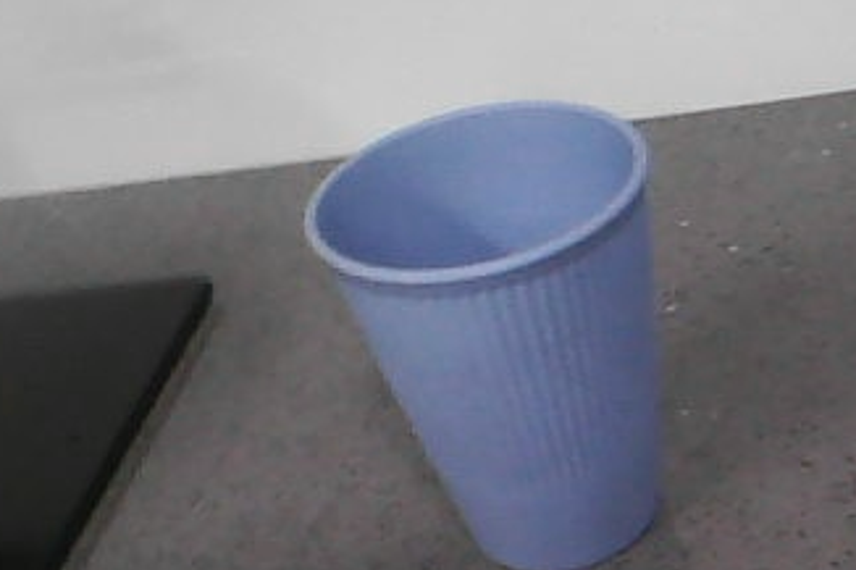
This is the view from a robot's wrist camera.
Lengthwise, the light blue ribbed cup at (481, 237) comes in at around 121 millimetres.
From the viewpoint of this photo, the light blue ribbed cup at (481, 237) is 346 millimetres away.
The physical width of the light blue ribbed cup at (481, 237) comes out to 69 millimetres.
